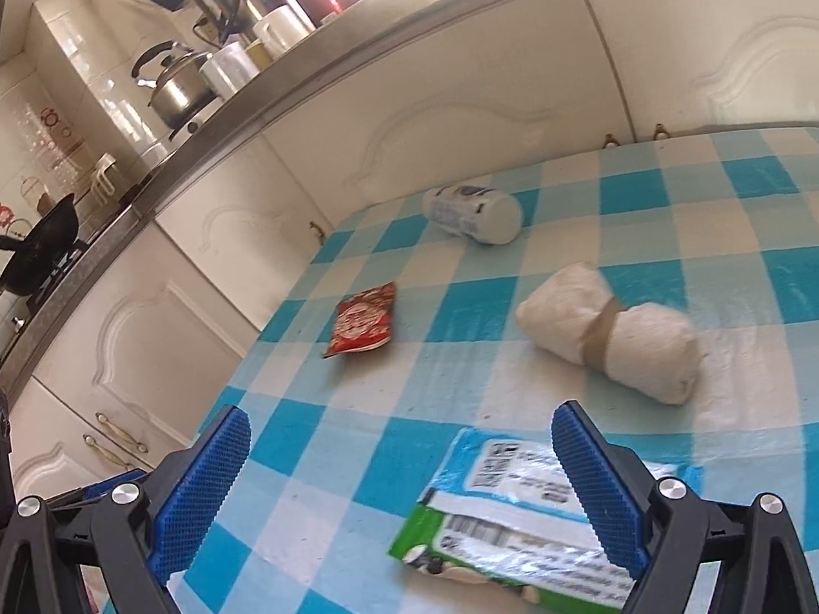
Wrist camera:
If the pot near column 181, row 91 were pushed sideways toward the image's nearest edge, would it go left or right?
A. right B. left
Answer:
B. left
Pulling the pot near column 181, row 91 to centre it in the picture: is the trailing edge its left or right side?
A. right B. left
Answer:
B. left
